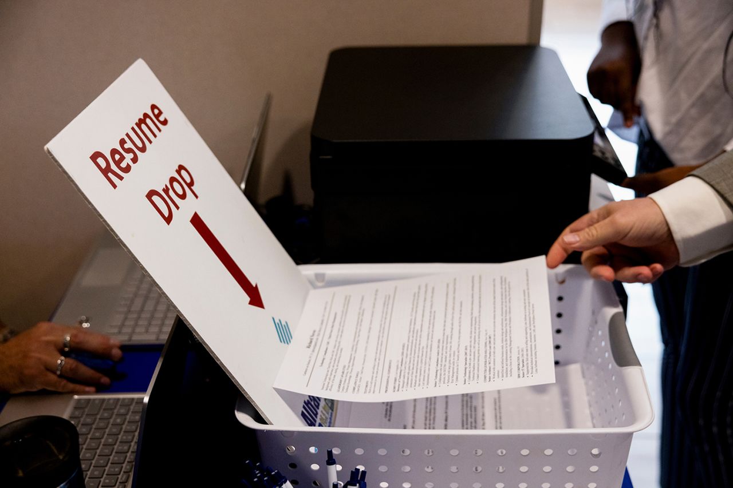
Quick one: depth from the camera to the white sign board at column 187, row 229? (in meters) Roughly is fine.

roughly 0.97 meters

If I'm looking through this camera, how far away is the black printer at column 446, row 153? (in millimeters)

roughly 1126 millimeters

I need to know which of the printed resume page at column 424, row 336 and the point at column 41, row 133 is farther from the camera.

the point at column 41, row 133

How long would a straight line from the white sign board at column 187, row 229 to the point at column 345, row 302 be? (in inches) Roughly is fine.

roughly 9 inches

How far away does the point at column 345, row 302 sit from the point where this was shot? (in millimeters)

roughly 1114 millimeters

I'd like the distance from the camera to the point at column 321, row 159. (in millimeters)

roughly 1139 millimeters

